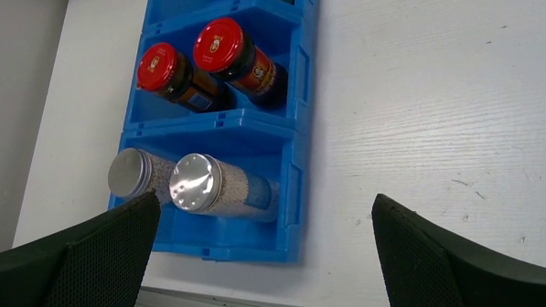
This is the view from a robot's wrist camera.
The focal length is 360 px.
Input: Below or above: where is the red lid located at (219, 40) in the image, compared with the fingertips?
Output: The red lid located at (219, 40) appears above the fingertips in the image.
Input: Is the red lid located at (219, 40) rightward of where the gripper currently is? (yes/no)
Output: no
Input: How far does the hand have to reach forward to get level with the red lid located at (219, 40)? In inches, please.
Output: 10.8 inches ahead.
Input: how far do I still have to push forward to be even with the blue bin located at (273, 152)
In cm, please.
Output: About 22.9 centimeters along the axis.
